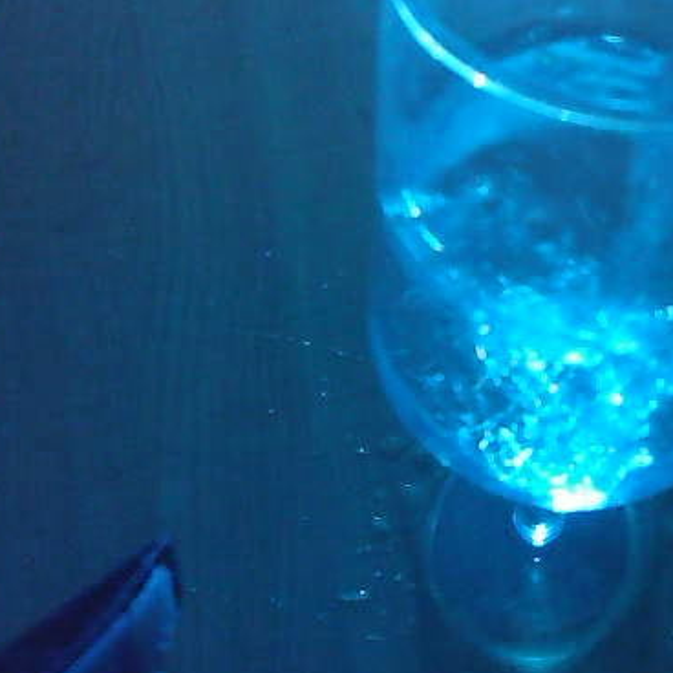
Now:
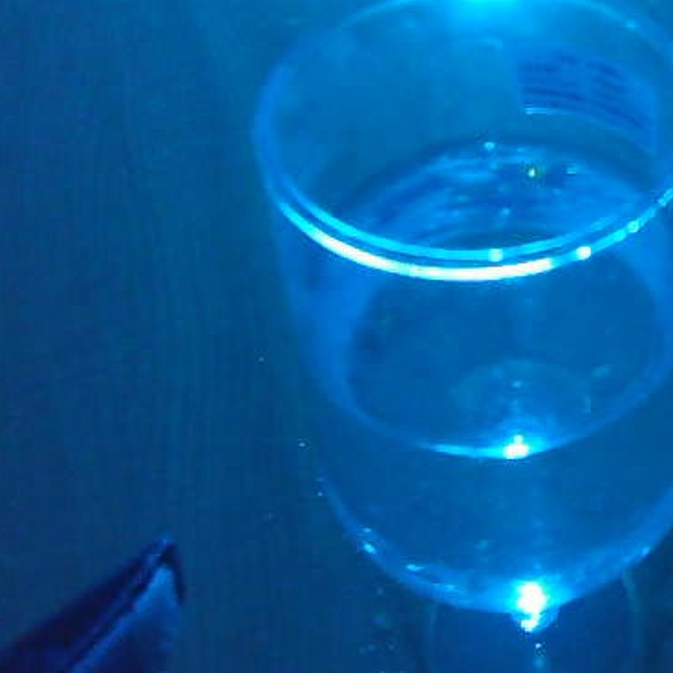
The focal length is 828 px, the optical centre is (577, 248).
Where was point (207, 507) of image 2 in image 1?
[206, 397]
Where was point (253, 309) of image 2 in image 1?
[261, 204]
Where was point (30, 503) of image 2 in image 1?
[20, 377]
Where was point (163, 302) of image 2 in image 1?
[168, 188]
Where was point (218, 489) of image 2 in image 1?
[218, 380]
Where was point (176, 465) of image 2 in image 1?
[175, 352]
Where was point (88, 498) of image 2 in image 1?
[82, 377]
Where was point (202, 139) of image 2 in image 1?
[214, 25]
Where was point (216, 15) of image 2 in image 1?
out of view
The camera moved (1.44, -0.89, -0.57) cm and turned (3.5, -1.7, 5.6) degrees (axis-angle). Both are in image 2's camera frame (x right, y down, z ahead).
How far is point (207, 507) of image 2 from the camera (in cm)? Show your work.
Match in image 1: (206, 397)
Lens distortion: small
Corrected for the turn = (206, 397) rotated by (-3.5, 1.7, -5.6) degrees = (249, 482)
Disparity in x = 249 − 207 = 42 px
Pixels from centre = 249 − 577 = -328 px
Depth = (focal length × move right − pixels from centre × move ahead) ÷ disparity = (828 × 1.44 − (-328) × (-0.57)) ÷ 42 = (1192.32 − 186.96) ÷ 42 = 1005.36 ÷ 42 = 23.9 cm
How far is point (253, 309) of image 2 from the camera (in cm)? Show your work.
Match in image 1: (261, 204)
Lens distortion: small
Corrected for the turn = (261, 204) rotated by (-3.5, 1.7, -5.6) degrees = (289, 284)
Disparity in x = 289 − 253 = 36 px
Pixels from centre = 289 − 577 = -288 px
Depth = (focal length × move right − pixels from centre × move ahead) ÷ disparity = (828 × 1.44 − (-288) × (-0.57)) ÷ 36 = (1192.32 − 164.16) ÷ 36 = 1028.16 ÷ 36 = 28.6 cm
